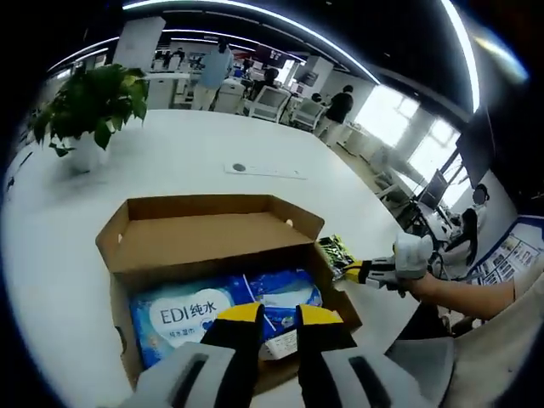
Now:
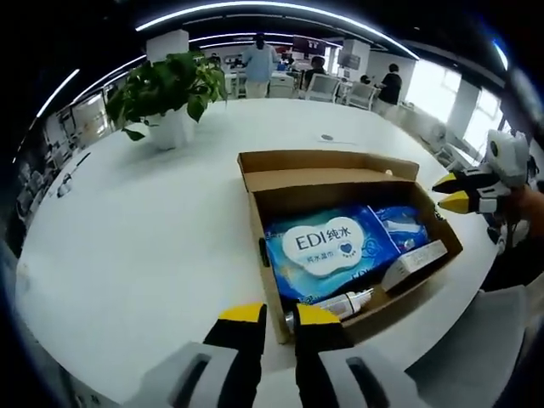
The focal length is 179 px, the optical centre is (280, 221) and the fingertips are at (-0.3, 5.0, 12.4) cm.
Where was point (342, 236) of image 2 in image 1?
[205, 312]
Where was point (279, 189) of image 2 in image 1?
[138, 269]
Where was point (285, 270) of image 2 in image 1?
[152, 340]
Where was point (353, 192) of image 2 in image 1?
[225, 262]
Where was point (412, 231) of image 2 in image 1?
[293, 307]
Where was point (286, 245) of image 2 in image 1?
[152, 316]
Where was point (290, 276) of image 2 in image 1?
[157, 346]
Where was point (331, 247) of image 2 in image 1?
[192, 324]
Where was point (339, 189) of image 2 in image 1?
[206, 263]
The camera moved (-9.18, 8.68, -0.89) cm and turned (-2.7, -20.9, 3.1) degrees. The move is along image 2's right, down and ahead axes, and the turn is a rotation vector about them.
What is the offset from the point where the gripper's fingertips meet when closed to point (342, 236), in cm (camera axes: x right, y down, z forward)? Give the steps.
Same point in image 1: (205, 312)
Lens distortion: too large to triangulate
Estimated depth ≈ 22.2 cm
Right of the camera ≈ 8.0 cm
Down from the camera ≈ 2.0 cm
From the fingertips = (right, down, depth) - fingertips = (8.0, 2.0, 22.2) - (-0.3, 5.0, 12.4) = (8.3, -3.0, 9.8) cm
Between the fingers? no
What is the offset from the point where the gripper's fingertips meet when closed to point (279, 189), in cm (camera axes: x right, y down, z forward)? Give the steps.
Same point in image 1: (138, 269)
Lens distortion: too large to triangulate
Estimated depth ≈ 20.0 cm
Right of the camera = (x - centre x) * depth / focal length = (279 - 280) * 20.0 / 179 = -0.1 cm
Down from the camera = (y - centre y) * depth / focal length = (189 - 221) * 20.0 / 179 = -3.6 cm
From the fingertips = (right, down, depth) - fingertips = (-0.1, -3.6, 20.0) - (-0.3, 5.0, 12.4) = (0.2, -8.6, 7.6) cm
Between the fingers? no
